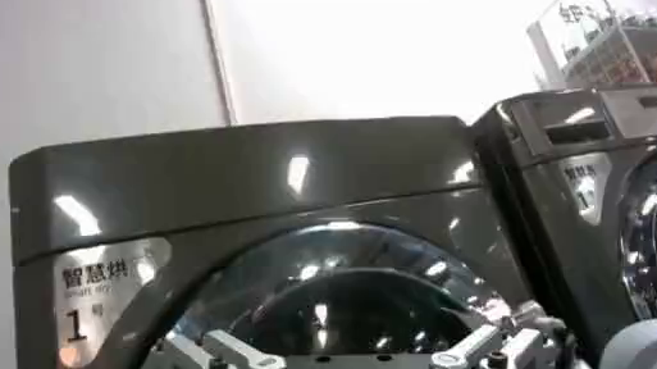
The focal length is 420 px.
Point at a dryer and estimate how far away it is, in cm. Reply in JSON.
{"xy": [306, 235], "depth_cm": 50.3}
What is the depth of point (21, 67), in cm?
121.1
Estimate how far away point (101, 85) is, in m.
1.270
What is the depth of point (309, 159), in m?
0.560
